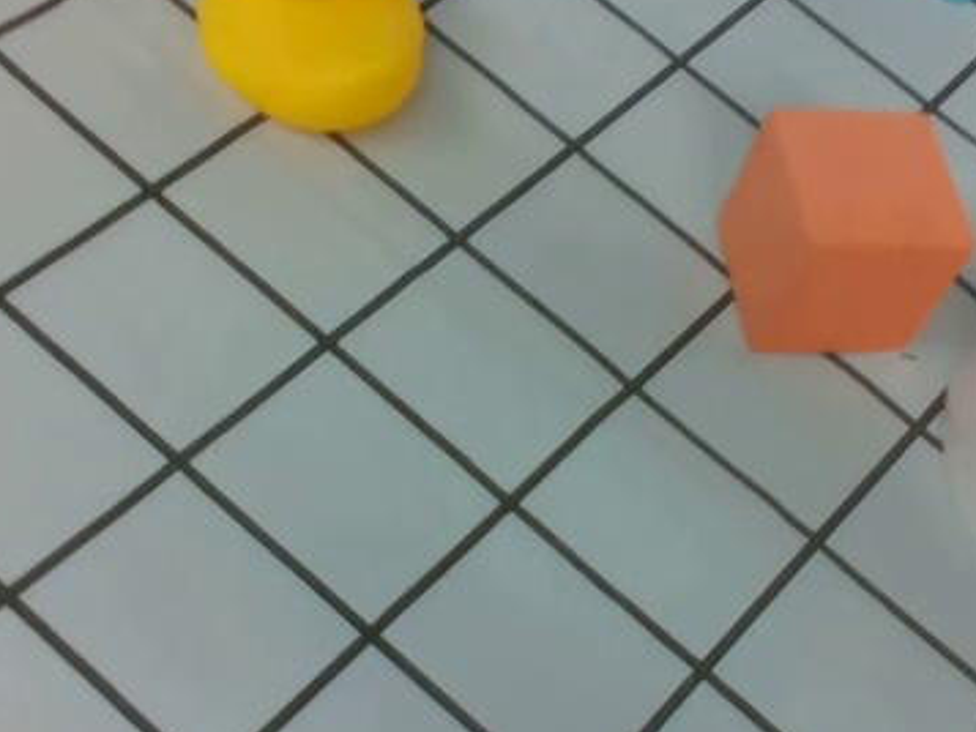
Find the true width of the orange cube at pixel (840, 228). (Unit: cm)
Roughly 5.4 cm

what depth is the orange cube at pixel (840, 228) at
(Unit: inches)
Roughly 12.7 in

